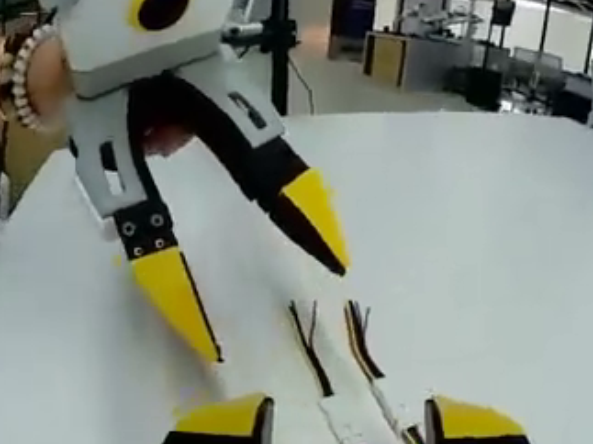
### How far is the point at column 335, row 26 from where the picture was taken? In millimeters, please. Digits only.
5347

### Can you tell how far the point at column 502, row 105 is from the camera? In millimeters, please. Digits only.
4176

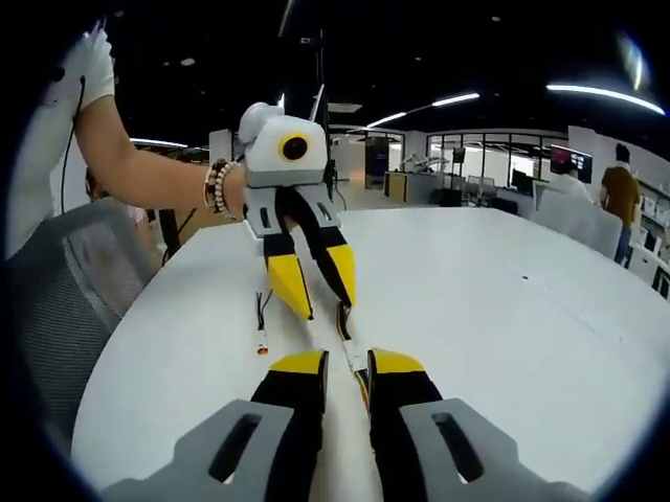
### How far is the point at column 518, row 327 from where the picture was taken? In millimeters, please. Digits only.
173

### Can you tell how far the point at column 458, row 362 is from the camera? In millimeters, please. Digits only.
150

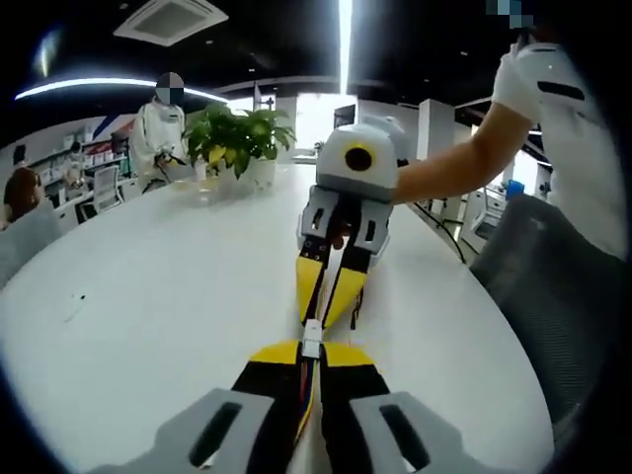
### How far is the point at column 462, row 165 from where the picture was taken? In millimeters, please. Digits only.
245

### Can you tell how far the point at column 438, row 376 is from the camera? In millimeters, please. Digits only.
128

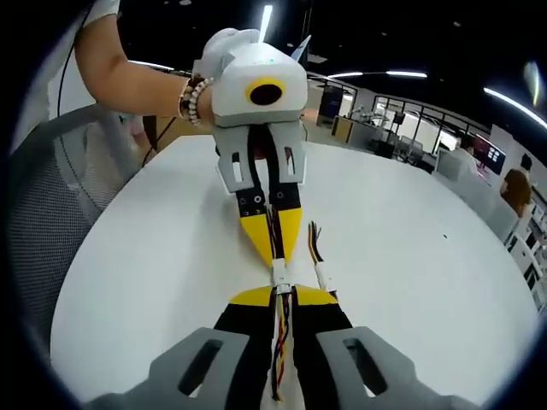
### How far is the point at column 231, row 142 from where the picture was taken? In millimeters, please. Digits only.
145

### Can you tell how far the point at column 418, row 272 is from the camera? In millimeters, please. Digits only.
168

